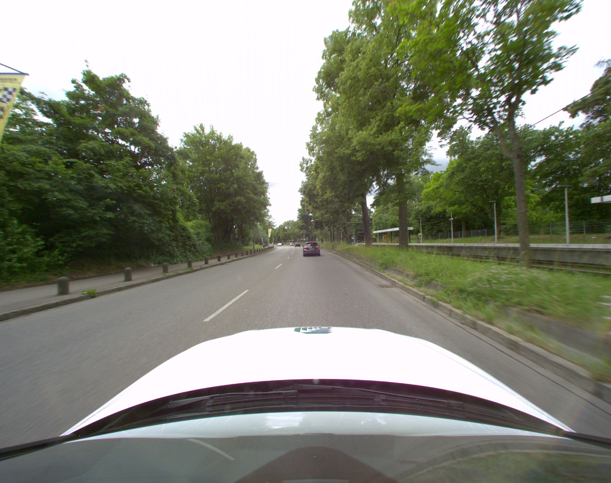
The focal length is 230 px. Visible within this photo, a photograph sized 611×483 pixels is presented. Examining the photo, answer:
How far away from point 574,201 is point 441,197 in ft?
69.2

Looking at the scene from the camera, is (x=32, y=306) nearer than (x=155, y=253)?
Yes

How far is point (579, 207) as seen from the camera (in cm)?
2072

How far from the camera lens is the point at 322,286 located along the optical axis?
7776 mm

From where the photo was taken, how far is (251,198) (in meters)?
27.7

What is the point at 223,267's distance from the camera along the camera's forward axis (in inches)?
626

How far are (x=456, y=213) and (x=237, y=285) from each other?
114 ft

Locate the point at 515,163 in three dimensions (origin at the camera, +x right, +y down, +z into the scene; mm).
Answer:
(5451, -2015, 6059)

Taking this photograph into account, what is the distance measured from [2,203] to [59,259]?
268cm

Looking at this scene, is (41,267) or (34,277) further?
(41,267)

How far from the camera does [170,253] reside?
17637mm

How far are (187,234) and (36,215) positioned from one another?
9430mm

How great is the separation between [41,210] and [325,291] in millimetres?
13880

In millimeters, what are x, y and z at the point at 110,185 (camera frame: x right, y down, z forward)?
(-9821, -2665, 11271)

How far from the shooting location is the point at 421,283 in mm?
6534

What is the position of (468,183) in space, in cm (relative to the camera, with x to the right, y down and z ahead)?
(1971, -694, 2847)

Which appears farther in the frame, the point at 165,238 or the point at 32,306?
the point at 165,238

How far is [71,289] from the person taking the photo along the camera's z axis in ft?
24.8

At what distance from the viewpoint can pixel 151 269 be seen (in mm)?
14343

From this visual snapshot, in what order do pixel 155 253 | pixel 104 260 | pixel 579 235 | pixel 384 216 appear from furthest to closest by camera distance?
pixel 384 216 > pixel 579 235 > pixel 155 253 > pixel 104 260

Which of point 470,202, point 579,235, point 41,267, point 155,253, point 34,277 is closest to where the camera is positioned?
point 34,277

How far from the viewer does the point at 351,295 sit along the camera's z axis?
6.56 metres

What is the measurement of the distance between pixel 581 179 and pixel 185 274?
29990 mm
